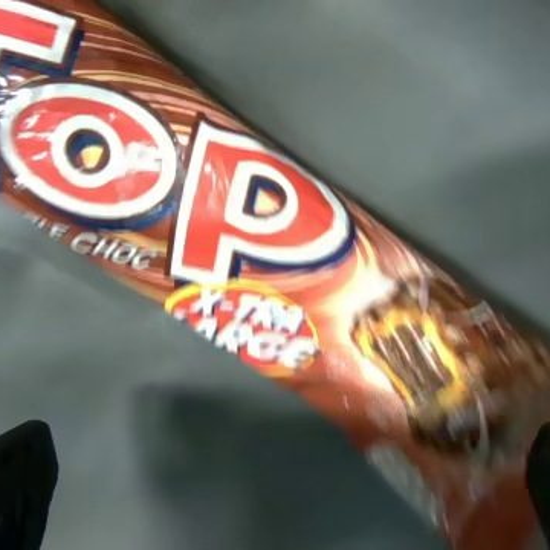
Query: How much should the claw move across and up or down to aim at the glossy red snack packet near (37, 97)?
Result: Left: 44 millimeters / up: 62 millimeters.
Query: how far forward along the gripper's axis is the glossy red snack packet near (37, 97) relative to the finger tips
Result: 22 millimeters.
